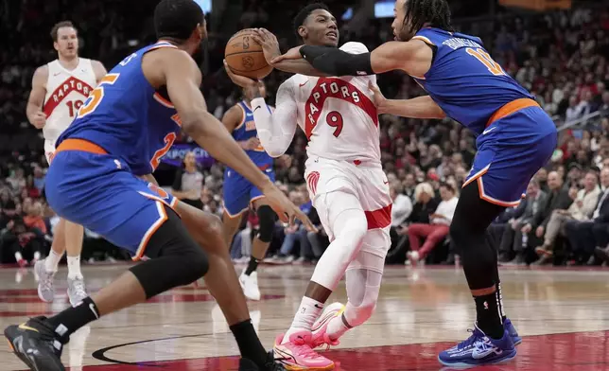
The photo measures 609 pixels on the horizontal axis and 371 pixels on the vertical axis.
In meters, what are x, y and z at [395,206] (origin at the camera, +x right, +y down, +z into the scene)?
(1.62, 0.38, 16.81)

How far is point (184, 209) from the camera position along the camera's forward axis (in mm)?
4215

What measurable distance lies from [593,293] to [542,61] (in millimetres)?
14051

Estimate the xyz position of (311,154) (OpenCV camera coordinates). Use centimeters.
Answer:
(4, -18, 549)

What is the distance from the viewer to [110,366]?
4.69 metres

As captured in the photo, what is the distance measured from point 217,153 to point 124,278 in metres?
0.65

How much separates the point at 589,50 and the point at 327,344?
58.0ft

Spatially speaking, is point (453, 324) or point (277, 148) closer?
point (277, 148)

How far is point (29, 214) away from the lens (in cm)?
1834

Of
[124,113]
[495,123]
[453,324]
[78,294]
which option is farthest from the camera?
[78,294]

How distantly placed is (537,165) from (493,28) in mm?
21281

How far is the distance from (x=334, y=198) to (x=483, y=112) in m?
0.92

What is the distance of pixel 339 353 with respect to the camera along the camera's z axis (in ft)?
17.2

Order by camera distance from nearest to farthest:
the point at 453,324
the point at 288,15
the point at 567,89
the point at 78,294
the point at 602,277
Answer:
the point at 453,324 < the point at 78,294 < the point at 602,277 < the point at 567,89 < the point at 288,15

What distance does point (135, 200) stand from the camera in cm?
396

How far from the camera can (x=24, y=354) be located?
375cm

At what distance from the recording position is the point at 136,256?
3.99 meters

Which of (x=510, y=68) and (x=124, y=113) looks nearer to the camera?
(x=124, y=113)

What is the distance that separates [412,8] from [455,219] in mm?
1168

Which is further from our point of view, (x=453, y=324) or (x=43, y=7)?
(x=43, y=7)

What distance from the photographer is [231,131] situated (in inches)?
392

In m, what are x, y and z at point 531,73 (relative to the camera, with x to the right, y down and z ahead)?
(5.23, -2.58, 21.78)

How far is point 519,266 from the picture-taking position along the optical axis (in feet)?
48.9
